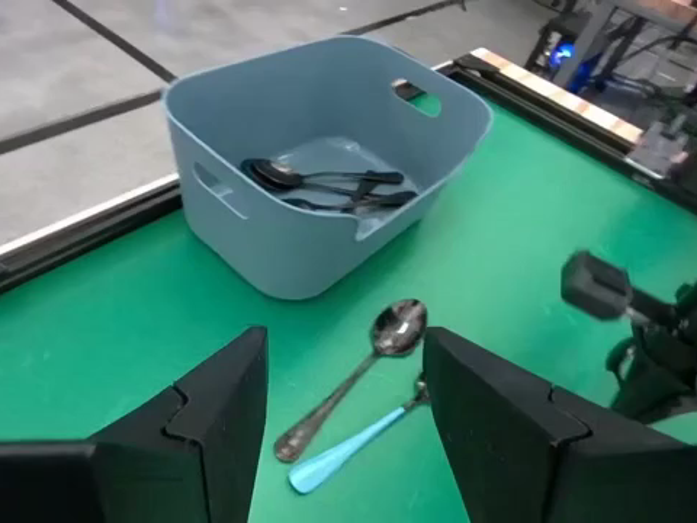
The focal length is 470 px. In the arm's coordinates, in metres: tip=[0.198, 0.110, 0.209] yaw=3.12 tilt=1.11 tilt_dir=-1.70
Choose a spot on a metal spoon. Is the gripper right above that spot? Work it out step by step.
Metal spoon: pixel (365, 362)
Where the gripper would land: below the image
Gap right in the image ≈ 0.080 m
Gap up in the image ≈ 0.132 m
Image right, in the arm's axes = (cos(yaw), sin(yaw)) = (cos(3.12), sin(3.12)) = (-1.000, 0.022)
Image up, in the arm's axes = (-sin(yaw), cos(yaw)) = (-0.022, -1.000)
Move = gap right * image right + gap up * image up = 0.080 * (-1.000, 0.022) + 0.132 * (-0.022, -1.000) = (-0.083, -0.130) m
Target = tip + move = (0.198, 0.110) + (-0.083, -0.130) = (0.115, -0.020) m
Length of the move = sqrt((-0.083)^2 + (-0.130)^2) = 0.154 m
Lined up (within 0.02 m)? 0.154 >= 0.02, so no
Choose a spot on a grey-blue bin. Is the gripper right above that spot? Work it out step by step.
Grey-blue bin: pixel (321, 160)
Where the gripper would land: below the image
Gap right in the image ≈ 0.049 m
Gap up in the image ≈ 0.373 m
Image right, in the arm's axes = (cos(yaw), sin(yaw)) = (cos(3.12), sin(3.12)) = (-1.000, 0.022)
Image up, in the arm's axes = (-sin(yaw), cos(yaw)) = (-0.022, -1.000)
Move = gap right * image right + gap up * image up = 0.049 * (-1.000, 0.022) + 0.373 * (-0.022, -1.000) = (-0.057, -0.372) m
Target = tip + move = (0.198, 0.110) + (-0.057, -0.372) = (0.141, -0.262) m
Length of the move = sqrt((-0.057)^2 + (-0.372)^2) = 0.376 m
Lined up (within 0.02 m)? 0.376 >= 0.02, so no
